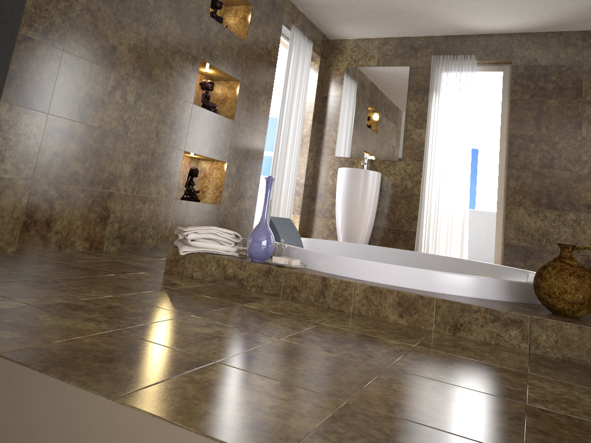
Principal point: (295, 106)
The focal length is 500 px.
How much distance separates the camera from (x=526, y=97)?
197 inches

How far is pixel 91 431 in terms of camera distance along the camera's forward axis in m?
0.78

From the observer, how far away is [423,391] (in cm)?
118

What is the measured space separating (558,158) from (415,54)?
1.81 m

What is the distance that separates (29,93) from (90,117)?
409 mm

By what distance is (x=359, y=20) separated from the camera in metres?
5.43

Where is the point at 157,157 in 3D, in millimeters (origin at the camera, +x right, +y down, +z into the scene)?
(-945, 350, 3425)

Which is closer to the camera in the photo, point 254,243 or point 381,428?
point 381,428

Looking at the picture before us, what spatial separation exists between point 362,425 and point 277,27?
13.9 ft

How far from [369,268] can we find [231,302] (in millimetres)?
637

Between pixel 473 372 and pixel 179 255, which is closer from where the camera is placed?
pixel 473 372

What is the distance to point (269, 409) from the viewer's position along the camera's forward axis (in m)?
0.95

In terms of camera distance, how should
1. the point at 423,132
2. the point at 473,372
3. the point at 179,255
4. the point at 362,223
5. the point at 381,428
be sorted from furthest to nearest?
the point at 423,132 → the point at 362,223 → the point at 179,255 → the point at 473,372 → the point at 381,428

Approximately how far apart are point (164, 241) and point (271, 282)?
150 cm

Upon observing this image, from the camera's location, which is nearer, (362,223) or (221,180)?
(221,180)

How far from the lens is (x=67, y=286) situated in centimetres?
183

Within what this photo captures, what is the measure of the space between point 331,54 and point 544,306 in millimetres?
4388

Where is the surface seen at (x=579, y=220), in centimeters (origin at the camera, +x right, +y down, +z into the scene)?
(259, 104, 455)

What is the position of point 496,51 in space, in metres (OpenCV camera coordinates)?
(2.11, -0.58, 5.24)

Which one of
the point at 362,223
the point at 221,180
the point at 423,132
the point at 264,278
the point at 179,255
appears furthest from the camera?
the point at 423,132

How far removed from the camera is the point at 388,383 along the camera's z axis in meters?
1.20

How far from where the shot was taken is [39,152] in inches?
103

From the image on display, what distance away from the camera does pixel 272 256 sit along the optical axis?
2.52 m
